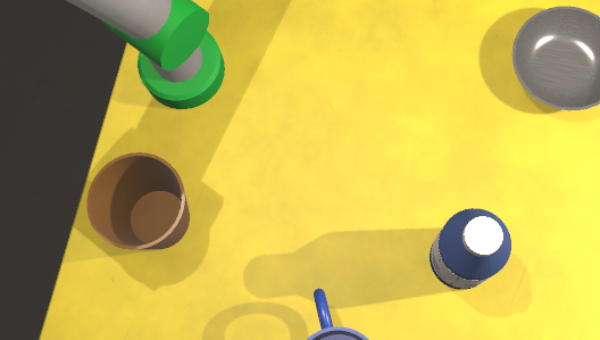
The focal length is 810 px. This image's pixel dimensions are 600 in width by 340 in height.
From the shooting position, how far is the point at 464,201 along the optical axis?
77.3cm

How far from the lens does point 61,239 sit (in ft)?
4.770

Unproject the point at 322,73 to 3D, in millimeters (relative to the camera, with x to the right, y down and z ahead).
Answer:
(22, -98, 812)

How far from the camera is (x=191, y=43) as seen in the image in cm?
70.3

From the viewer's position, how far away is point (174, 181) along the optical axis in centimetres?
73.4

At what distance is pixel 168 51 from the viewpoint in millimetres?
675

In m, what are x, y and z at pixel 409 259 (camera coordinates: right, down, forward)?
(0.104, 0.085, 0.763)

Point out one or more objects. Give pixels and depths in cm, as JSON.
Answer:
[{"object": "bowl", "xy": [568, 58], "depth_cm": 79.7}, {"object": "cup", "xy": [139, 202], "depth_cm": 78.7}, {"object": "bottle", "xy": [469, 249], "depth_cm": 63.3}]

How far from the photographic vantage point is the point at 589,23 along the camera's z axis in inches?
30.99

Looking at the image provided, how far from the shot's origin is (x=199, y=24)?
69.2 cm

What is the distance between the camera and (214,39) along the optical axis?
79.4 centimetres

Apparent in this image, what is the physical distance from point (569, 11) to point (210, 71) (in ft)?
1.174
